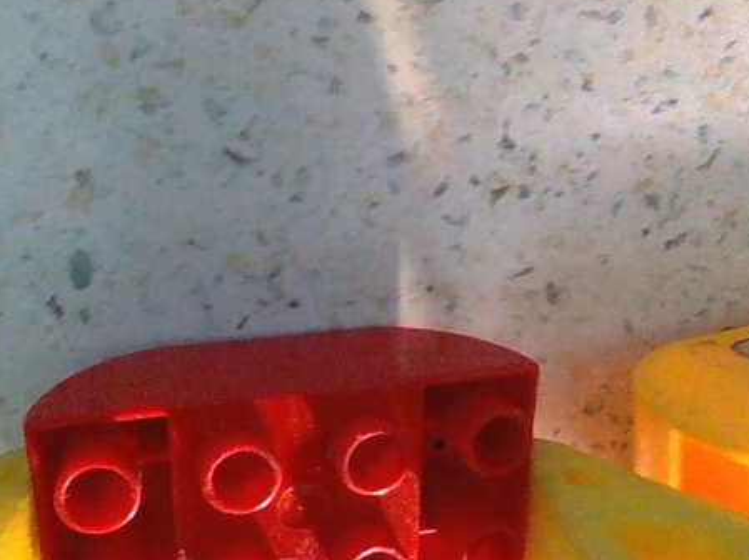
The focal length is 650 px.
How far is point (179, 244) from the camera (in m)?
0.092
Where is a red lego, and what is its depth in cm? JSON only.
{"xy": [252, 479], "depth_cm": 7.5}
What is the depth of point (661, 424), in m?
0.086
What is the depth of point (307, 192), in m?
0.093
